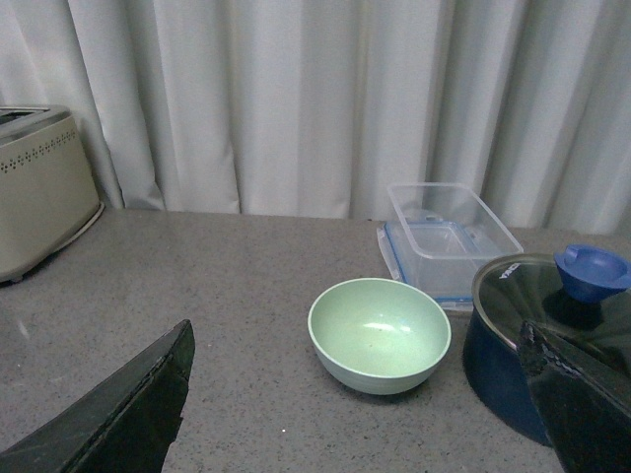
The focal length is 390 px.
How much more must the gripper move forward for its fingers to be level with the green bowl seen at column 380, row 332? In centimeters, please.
~24.7 centimeters.
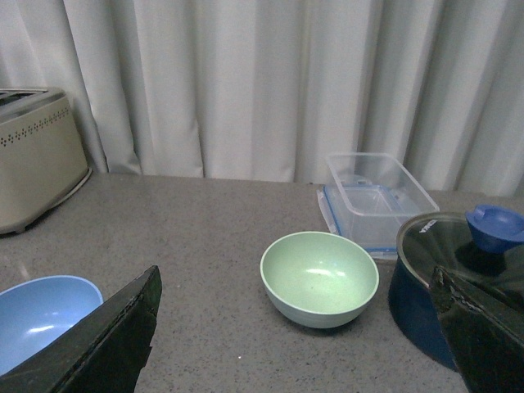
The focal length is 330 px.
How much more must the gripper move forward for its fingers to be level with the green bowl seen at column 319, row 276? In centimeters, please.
~24.6 centimeters.
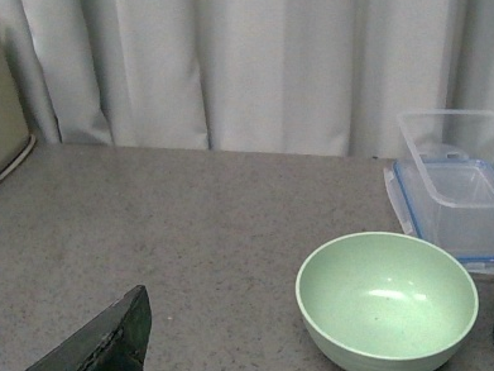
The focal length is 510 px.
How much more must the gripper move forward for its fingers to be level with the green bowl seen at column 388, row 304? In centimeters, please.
~24.6 centimeters.
